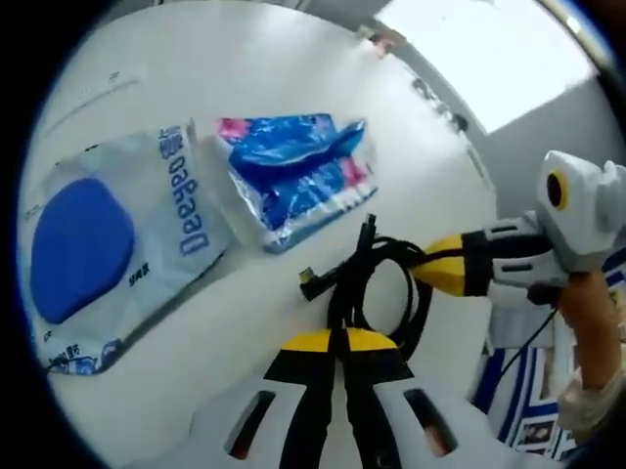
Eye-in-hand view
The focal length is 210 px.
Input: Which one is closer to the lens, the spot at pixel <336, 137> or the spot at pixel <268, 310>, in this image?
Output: The spot at pixel <268, 310>.
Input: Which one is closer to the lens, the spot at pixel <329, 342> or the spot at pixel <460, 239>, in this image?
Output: The spot at pixel <329, 342>.
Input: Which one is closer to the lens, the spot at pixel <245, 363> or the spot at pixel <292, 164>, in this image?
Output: The spot at pixel <245, 363>.
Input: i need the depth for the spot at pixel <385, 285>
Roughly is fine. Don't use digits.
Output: Eighteen centimetres.
